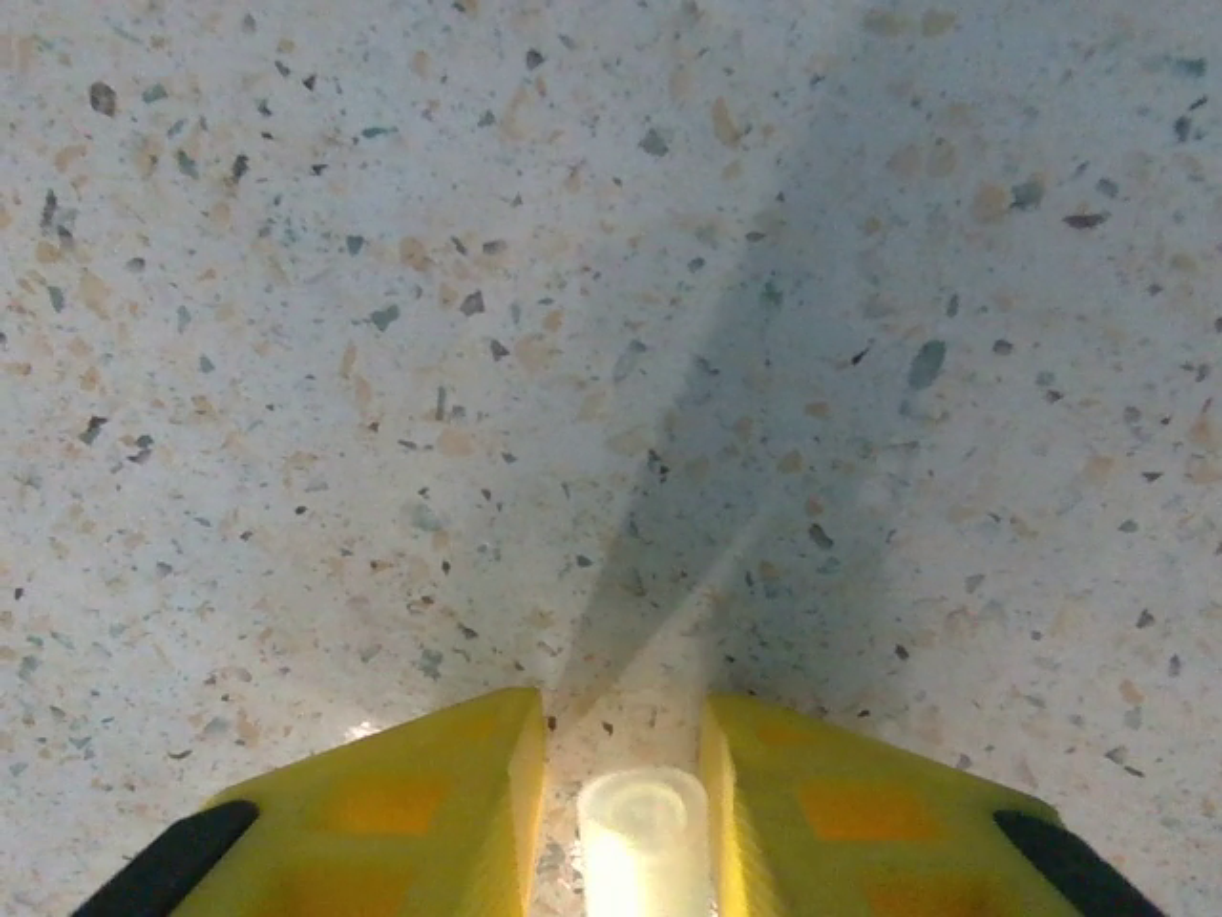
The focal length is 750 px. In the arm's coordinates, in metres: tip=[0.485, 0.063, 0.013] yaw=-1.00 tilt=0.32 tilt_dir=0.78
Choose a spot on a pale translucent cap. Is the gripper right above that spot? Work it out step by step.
Pale translucent cap: at (642, 841)
Where the gripper would land: (621, 727)
Gap right in the image ≈ 0.003 m
Gap up in the image ≈ -0.010 m
Image right, in the arm's axes = (cos(yaw), sin(yaw)) = (cos(-1.00), sin(-1.00)) = (0.540, -0.841)
Image up, in the arm's axes = (-sin(yaw), cos(yaw)) = (0.841, 0.540)
Move = gap right * image right + gap up * image up = 0.003 * (0.540, -0.841) + (-0.010) * (0.841, 0.540) = (-0.007, -0.008) m
New position = tip + move = (0.485, 0.063) + (-0.007, -0.008) = (0.478, 0.055) m
Distance to move = sqrt((-0.007)^2 + (-0.008)^2) = 0.011 m
Lined up (within 0.02 m)? 0.011 < 0.02, so yes
